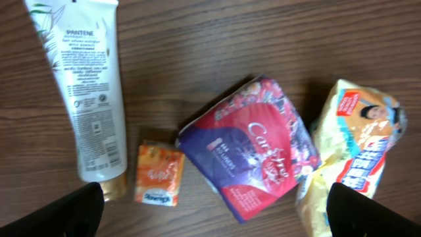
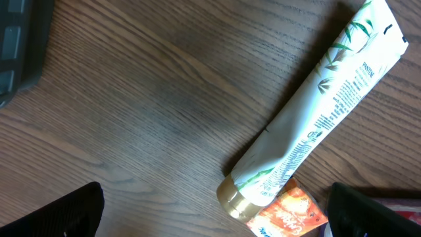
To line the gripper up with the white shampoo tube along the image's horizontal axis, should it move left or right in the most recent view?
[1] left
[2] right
[2]
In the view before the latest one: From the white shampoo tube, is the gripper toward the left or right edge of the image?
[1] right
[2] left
[1]
